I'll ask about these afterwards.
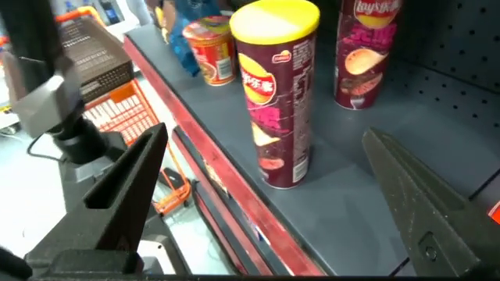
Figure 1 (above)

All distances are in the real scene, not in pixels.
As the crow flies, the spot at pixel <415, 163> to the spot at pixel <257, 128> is 18.5 cm.
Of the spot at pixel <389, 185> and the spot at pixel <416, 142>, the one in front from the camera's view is the spot at pixel <389, 185>.
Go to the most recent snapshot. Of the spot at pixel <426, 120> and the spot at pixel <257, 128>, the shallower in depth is the spot at pixel <257, 128>.
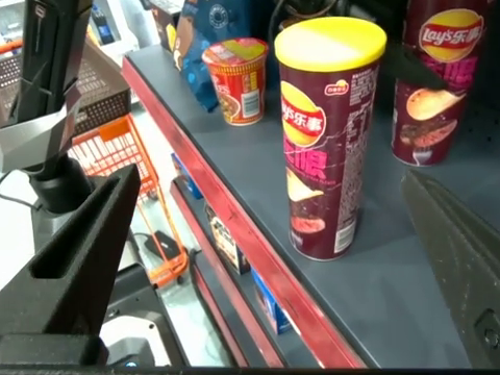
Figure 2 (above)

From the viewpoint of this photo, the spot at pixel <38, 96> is 42.1 cm away.
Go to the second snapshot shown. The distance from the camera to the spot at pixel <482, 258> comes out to 8.0 cm.
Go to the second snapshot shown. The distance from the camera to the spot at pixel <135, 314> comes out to 48.1 cm.
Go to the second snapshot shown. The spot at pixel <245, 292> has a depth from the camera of 75.4 cm.
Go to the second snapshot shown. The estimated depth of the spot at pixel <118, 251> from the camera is 10.1 cm.
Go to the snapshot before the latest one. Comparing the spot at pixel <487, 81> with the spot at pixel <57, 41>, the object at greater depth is the spot at pixel <57, 41>.
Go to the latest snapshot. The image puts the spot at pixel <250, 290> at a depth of 75.4 cm.
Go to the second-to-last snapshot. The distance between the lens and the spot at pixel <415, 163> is 9.0 cm.
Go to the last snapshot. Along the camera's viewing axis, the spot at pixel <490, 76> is 37.8 cm out.
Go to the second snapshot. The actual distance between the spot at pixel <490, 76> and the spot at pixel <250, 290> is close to 58.2 cm.
